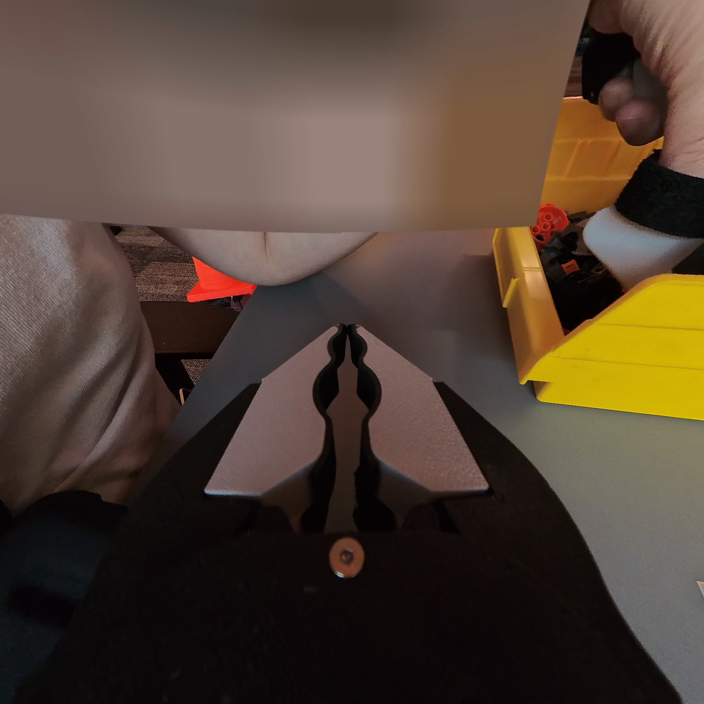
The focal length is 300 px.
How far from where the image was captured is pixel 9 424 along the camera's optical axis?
12.5cm

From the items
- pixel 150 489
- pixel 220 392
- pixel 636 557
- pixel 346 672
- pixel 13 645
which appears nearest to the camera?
pixel 346 672

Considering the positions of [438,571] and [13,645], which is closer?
[438,571]

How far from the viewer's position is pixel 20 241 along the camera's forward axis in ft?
0.396

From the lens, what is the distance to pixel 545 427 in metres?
0.169

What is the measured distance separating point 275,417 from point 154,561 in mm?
38

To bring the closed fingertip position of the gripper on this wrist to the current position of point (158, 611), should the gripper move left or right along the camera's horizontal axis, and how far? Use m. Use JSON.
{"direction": "left", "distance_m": 0.027}

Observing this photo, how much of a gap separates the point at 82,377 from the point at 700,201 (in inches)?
11.34

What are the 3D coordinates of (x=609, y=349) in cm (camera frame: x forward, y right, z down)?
(12.5, 10.9, -0.1)

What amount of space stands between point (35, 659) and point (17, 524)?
0.050 metres

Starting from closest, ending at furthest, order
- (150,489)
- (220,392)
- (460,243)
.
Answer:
(150,489), (220,392), (460,243)

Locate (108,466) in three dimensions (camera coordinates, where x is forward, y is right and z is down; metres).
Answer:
(0.163, -0.135, 0.063)

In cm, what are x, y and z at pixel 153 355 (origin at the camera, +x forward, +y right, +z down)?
(21.2, -14.3, 0.3)

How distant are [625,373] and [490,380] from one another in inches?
2.60

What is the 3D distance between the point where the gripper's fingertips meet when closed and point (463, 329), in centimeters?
10.8

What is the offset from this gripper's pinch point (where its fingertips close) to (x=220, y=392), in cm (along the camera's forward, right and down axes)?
(5.2, -9.0, 4.1)

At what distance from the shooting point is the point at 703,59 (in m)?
0.101

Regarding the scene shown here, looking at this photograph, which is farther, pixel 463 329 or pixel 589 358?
pixel 463 329

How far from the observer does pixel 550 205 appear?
23.6 centimetres

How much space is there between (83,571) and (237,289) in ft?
4.207

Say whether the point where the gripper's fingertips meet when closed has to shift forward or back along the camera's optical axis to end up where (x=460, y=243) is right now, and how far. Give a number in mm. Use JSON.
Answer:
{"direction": "forward", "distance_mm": 137}

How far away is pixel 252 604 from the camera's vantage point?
0.045 metres

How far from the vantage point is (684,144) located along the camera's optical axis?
0.114 metres

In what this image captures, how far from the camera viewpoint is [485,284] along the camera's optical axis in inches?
9.81

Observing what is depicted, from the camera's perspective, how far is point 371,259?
287 millimetres

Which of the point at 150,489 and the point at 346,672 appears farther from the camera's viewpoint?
the point at 150,489

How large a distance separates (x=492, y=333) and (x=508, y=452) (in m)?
0.162
